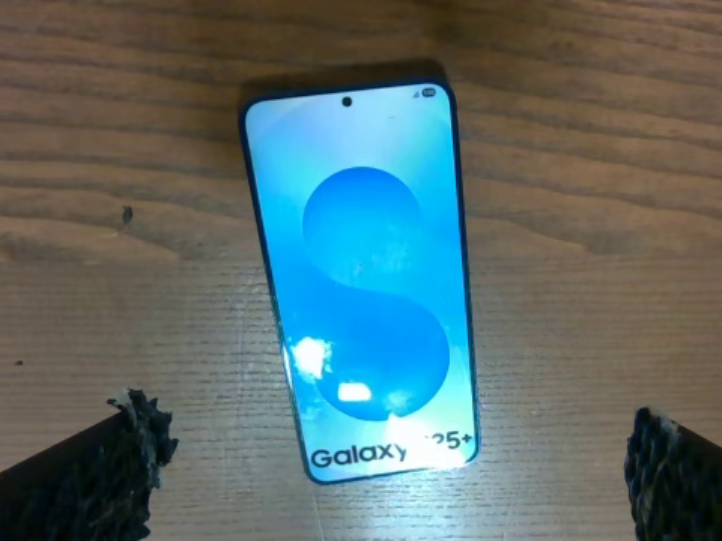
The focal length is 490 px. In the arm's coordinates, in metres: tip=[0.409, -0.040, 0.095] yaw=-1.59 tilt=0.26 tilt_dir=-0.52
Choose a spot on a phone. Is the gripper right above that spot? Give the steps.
Phone: at (349, 148)
Going straight down, the gripper lands at: (367, 303)
Offset right in the image ≈ -0.006 m
Offset up in the image ≈ 0.058 m
Image right, in the arm's axes = (cos(yaw), sin(yaw)) = (cos(-1.59), sin(-1.59)) = (-0.019, -1.000)
Image up, in the arm's axes = (-sin(yaw), cos(yaw)) = (1.000, -0.019)
Move = offset right × image right + offset up × image up = -0.006 × (-0.019, -1.000) + 0.058 × (1.000, -0.019) = (0.058, 0.005) m
New position = tip + move = (0.409, -0.040) + (0.058, 0.005) = (0.467, -0.035) m
Length of the move = √(0.058² + 0.005²) = 0.058 m
Lined up (within 0.02 m)? 0.058 ≥ 0.02, so no
